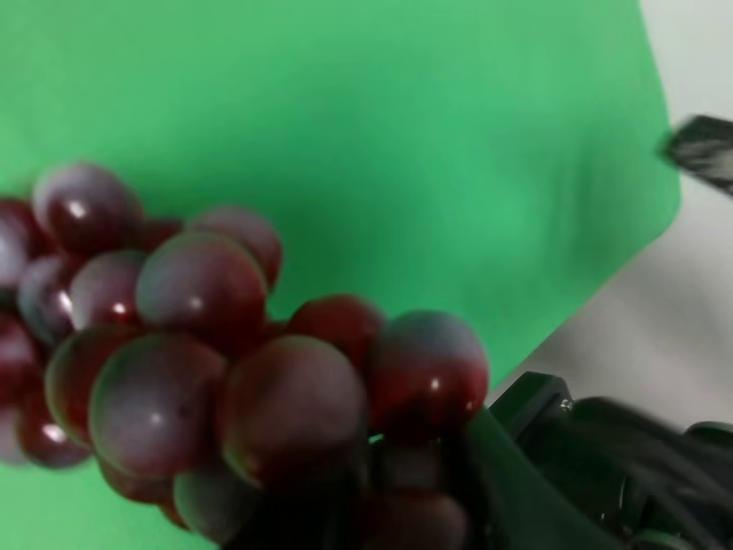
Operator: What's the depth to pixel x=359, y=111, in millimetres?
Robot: ~455 millimetres.
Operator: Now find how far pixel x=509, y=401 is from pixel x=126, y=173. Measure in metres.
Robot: ~0.33 metres.
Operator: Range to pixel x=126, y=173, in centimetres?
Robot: ~37 centimetres.
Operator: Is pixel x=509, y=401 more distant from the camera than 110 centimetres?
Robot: No.
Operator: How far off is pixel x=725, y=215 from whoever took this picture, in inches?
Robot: ~29 inches.
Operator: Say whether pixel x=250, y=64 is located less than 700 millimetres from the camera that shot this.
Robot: Yes.
